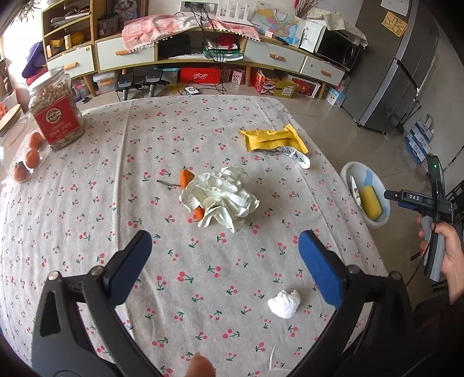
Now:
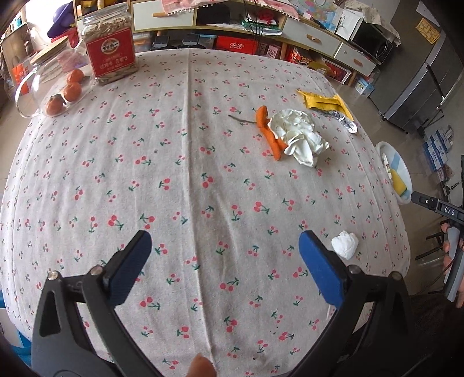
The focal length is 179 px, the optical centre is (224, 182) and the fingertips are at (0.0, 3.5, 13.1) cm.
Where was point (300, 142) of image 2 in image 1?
[219, 209]
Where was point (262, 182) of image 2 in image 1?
[185, 251]
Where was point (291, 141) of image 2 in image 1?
[207, 212]
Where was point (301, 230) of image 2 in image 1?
[229, 295]
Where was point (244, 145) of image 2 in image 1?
[170, 213]
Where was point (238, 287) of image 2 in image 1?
[168, 344]
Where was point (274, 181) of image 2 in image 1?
[199, 249]
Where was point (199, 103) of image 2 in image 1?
[130, 171]
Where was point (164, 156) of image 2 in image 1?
[99, 232]
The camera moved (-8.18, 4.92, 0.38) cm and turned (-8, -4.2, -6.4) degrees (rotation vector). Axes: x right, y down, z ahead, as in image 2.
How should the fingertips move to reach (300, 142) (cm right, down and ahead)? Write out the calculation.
Same point in image 1: (219, 209)
Lens distortion: too large to triangulate
Estimated depth ≈ 19.0 cm
Right of the camera ≈ 8.8 cm
Down from the camera ≈ -4.7 cm
From the fingertips = (right, down, depth) - fingertips = (8.8, -4.7, 19.0) - (0.0, 3.5, 13.1) = (8.8, -8.2, 5.9) cm
Between the fingers? no
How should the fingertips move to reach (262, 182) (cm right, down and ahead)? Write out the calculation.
Same point in image 1: (185, 251)
Lens distortion: small
Without the rotation = (185, 251) rotated by (8, 4.2, 6.4) degrees = (194, 219)
Disparity in x = 194 - 262 = -68 px
Pixels from centre = 194 - 224 = -30 px
Depth = (focal length * move right - pixels from centre * move ahead) / disparity = (179 * (-8.18) - (-30) * 0.38) / (-68) = (-1464.22 - (-11.4)) / (-68) = -1452.82 / (-68) = 21.4 cm
Right of the camera = (x - centre x) * depth / focal length = (262 - 224) * 21.4 / 179 = 4.5 cm
Down from the camera = (y - centre y) * depth / focal length = (182 - 182) * 21.4 / 179 = 0.0 cm
From the fingertips = (right, down, depth) - fingertips = (4.5, 0.0, 21.4) - (0.0, 3.5, 13.1) = (4.5, -3.5, 8.3) cm
Between the fingers? no
